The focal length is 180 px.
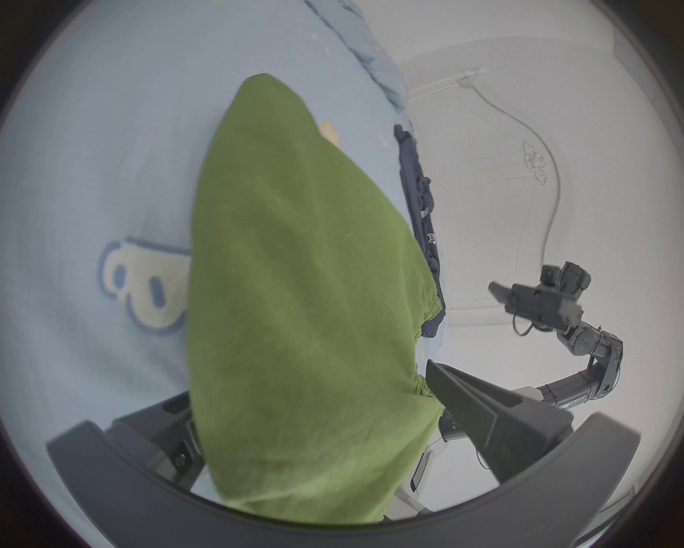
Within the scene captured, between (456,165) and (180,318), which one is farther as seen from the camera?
(456,165)

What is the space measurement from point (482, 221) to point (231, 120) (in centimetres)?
89.5

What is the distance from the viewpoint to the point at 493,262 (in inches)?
24.97

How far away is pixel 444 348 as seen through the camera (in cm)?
73.6

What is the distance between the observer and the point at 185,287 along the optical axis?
0.07 meters

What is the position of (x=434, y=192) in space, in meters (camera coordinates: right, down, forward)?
(0.443, -0.394, 0.782)

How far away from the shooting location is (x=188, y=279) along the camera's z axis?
66 mm

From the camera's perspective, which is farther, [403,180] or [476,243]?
[476,243]

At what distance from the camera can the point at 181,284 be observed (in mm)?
63

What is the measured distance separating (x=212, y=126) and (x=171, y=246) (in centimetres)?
7.2

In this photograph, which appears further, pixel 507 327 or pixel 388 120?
pixel 507 327

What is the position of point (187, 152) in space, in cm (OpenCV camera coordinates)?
(-7.6, -6.0, 6.4)

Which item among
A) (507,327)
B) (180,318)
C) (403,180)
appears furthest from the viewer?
(507,327)

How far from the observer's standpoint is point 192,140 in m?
0.07

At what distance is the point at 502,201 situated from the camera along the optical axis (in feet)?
1.97

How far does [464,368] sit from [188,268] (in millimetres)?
964

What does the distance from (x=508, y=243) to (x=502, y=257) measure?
6.3 centimetres

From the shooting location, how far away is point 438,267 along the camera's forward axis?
44.1cm

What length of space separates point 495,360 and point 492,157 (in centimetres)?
90.3

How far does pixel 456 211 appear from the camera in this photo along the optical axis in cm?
72.4

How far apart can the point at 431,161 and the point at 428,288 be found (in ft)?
2.96

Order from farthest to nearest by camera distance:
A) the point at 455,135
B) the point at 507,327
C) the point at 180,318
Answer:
the point at 455,135 > the point at 507,327 > the point at 180,318

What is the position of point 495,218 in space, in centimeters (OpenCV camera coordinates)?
(64.7, -23.6, 62.5)
